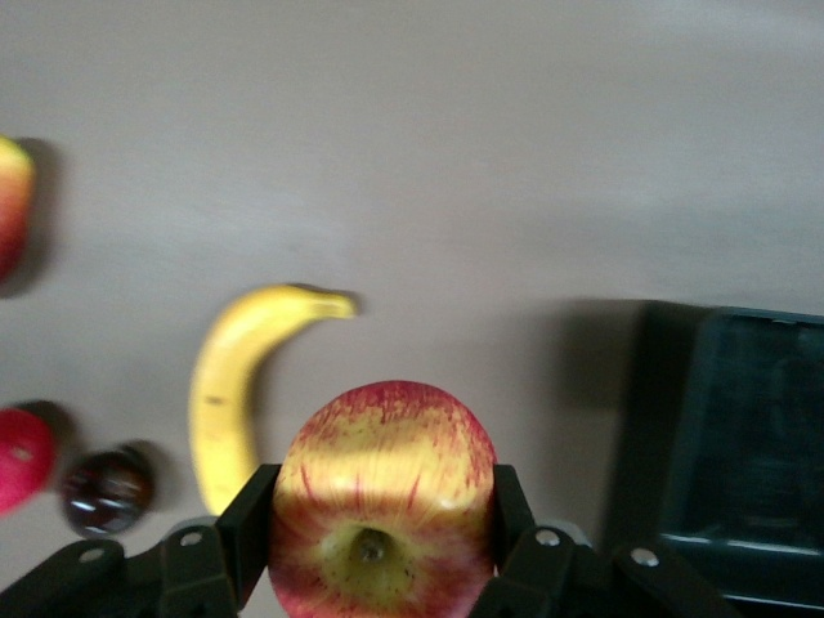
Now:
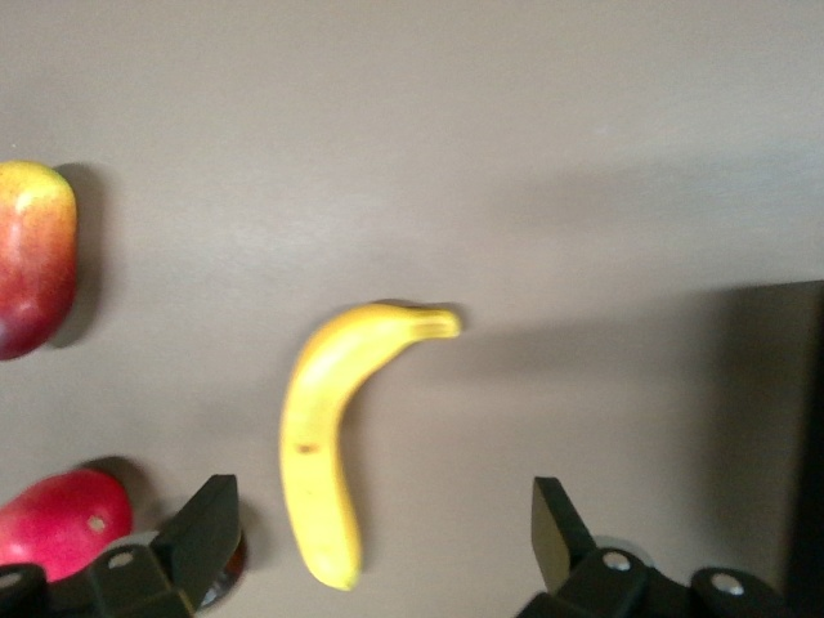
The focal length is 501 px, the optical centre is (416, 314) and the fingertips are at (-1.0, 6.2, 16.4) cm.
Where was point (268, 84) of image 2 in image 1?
[212, 92]
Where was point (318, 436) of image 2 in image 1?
[225, 391]
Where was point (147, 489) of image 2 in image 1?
[71, 431]
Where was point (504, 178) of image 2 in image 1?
[401, 194]
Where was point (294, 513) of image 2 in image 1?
[199, 455]
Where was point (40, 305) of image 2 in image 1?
out of view
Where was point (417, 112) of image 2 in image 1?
[335, 132]
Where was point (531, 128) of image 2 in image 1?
[426, 157]
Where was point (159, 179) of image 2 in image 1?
[109, 161]
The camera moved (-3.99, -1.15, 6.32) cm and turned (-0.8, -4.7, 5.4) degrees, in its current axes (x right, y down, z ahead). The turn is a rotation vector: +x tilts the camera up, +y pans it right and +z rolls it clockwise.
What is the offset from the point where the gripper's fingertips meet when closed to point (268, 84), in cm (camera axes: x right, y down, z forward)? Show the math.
Match in image 1: (212, 92)
Lens distortion: small
Corrected for the turn = (212, 92) rotated by (0.8, 4.7, -5.4) degrees = (238, 108)
Shift in x = 238 - 268 = -30 px
Pixels from centre = 238 - 416 = -178 px
Depth = (focal length * move right - pixels from centre * move ahead) / shift = (501 * (-3.99) - (-178) * 6.32) / (-30) = (-1998.99 - (-1124.96)) / (-30) = -874.03 / (-30) = 29.1 cm
Right of the camera: about -8.6 cm
Down from the camera: about -13.5 cm
From the fingertips = (right, down, depth) - fingertips = (-8.6, -13.5, 29.1) - (-1.0, 6.2, 16.4) = (-7.6, -19.7, 12.7) cm
Between the fingers? no
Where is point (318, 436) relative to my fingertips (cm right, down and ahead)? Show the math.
Match in image 1: (225, 391)
Lens distortion: small
Corrected for the turn = (225, 391) rotated by (0.8, 4.7, -5.4) degrees = (278, 397)
Shift in x = 278 - 318 = -40 px
Pixels from centre = 278 - 416 = -138 px
Depth = (focal length * move right - pixels from centre * move ahead) / shift = (501 * (-3.99) - (-138) * 6.32) / (-40) = (-1998.99 - (-872.16)) / (-40) = -1126.83 / (-40) = 28.2 cm
Right of the camera = (x - centre x) * depth / focal length = (318 - 416) * 28.2 / 501 = -5.5 cm
Down from the camera = (y - centre y) * depth / focal length = (436 - 314) * 28.2 / 501 = 6.9 cm
From the fingertips = (right, down, depth) - fingertips = (-5.5, 6.9, 28.2) - (-1.0, 6.2, 16.4) = (-4.5, 0.7, 11.8) cm
Between the fingers? no
